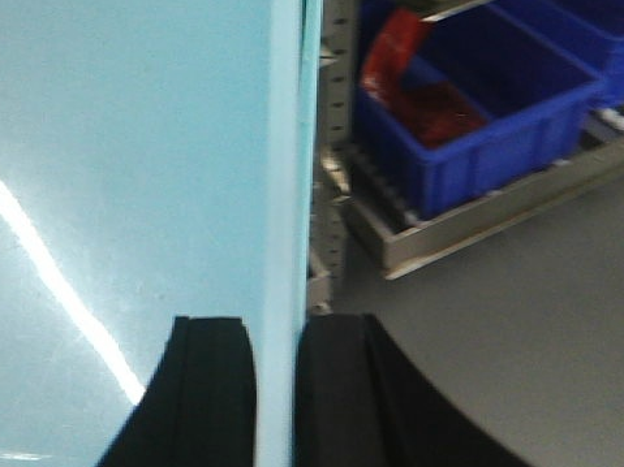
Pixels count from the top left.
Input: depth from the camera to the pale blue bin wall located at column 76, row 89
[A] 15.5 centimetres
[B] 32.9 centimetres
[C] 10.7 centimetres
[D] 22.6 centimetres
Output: D
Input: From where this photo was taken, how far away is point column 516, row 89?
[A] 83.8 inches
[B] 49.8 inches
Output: B
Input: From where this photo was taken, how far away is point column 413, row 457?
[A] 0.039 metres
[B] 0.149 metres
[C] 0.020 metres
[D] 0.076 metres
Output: D
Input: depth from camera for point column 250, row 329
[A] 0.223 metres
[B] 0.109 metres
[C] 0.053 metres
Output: A
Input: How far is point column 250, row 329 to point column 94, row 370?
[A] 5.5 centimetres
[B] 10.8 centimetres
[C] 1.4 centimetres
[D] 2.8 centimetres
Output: A
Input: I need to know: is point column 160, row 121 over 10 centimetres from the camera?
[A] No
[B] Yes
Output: B
